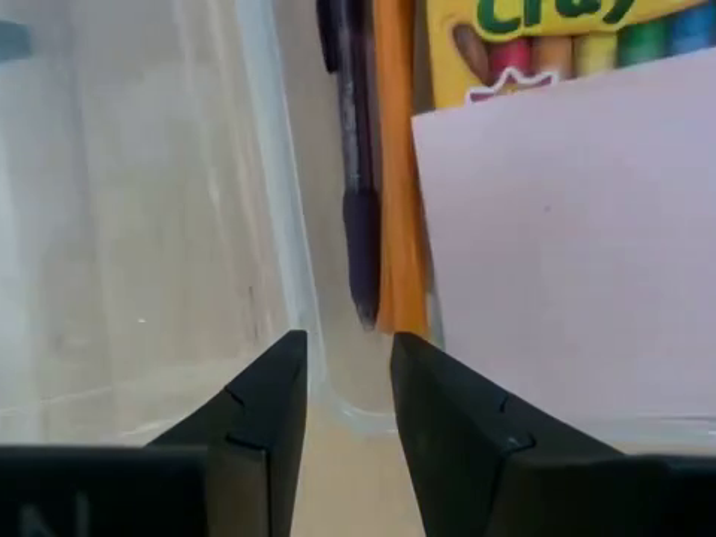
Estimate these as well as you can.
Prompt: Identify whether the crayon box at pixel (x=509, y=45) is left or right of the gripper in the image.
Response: right

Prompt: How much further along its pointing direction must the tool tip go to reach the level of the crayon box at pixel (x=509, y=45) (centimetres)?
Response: 1.3

